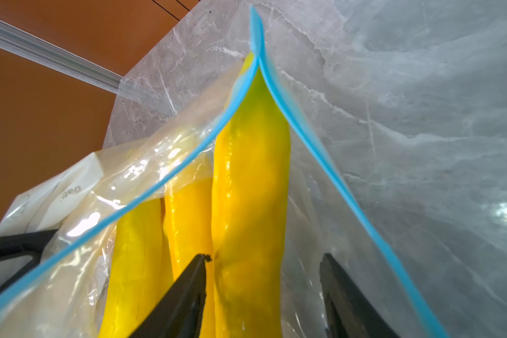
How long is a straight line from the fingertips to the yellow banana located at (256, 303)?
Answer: approx. 1.5 centimetres
